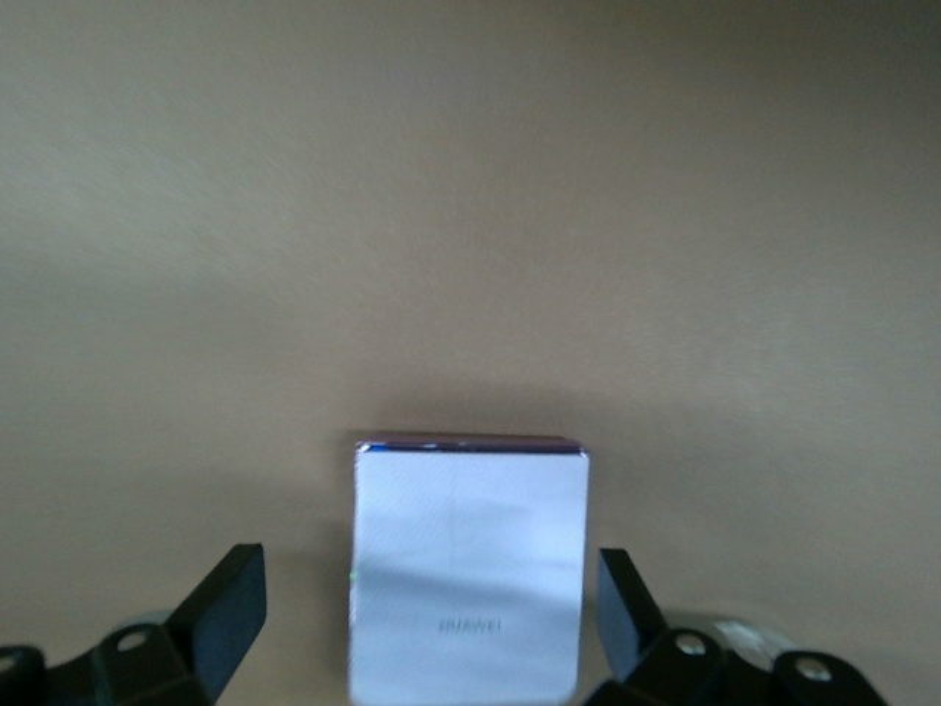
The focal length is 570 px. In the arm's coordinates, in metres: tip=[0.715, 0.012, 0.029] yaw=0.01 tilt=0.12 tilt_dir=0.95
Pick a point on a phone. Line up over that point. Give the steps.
Phone: at (471, 567)
Where the gripper would land: (436, 542)
Error right in the image ≈ 0.011 m
Error up in the image ≈ -0.009 m
Image right, in the arm's axes = (cos(yaw), sin(yaw)) = (cos(0.01), sin(0.01)) = (1.000, 0.010)
Image up, in the arm's axes = (-sin(yaw), cos(yaw)) = (-0.010, 1.000)
Move = error right × image right + error up × image up = 0.011 × (1.000, 0.010) + (-0.009) × (-0.010, 1.000) = (0.011, -0.009) m
Goal = tip + move = (0.715, 0.012) + (0.011, -0.009) = (0.726, 0.003) m
Length of the move = √(0.011² + (-0.009)²) = 0.014 m
Lined up before moving (within 0.02 m)? 0.014 < 0.02, so yes
